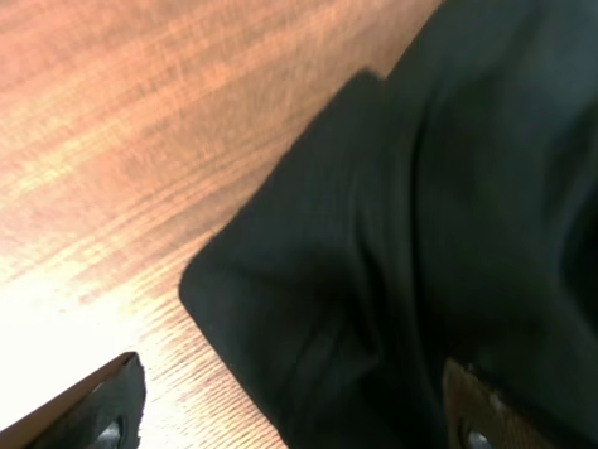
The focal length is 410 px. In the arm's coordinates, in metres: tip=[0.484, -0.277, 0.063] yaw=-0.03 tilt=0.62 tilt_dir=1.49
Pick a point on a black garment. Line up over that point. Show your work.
Black garment: at (466, 227)
Spot straight below the gripper: (288, 340)
Gap right in the picture ≈ 0.075 m
Gap up in the picture ≈ 0.046 m
Picture right, in the arm's axes = (cos(yaw), sin(yaw)) = (cos(-0.03), sin(-0.03)) = (1.000, -0.030)
Picture up, in the arm's axes = (-sin(yaw), cos(yaw)) = (0.030, 1.000)
Move = gap right * picture right + gap up * picture up = 0.075 * (1.000, -0.030) + 0.046 * (0.030, 1.000) = (0.076, 0.044) m
Target = tip + move = (0.484, -0.277) + (0.076, 0.044) = (0.560, -0.233) m
Length of the move = sqrt(0.076^2 + 0.044^2) = 0.088 m
Lined up already (within 0.02 m)? 0.088 >= 0.02, so no
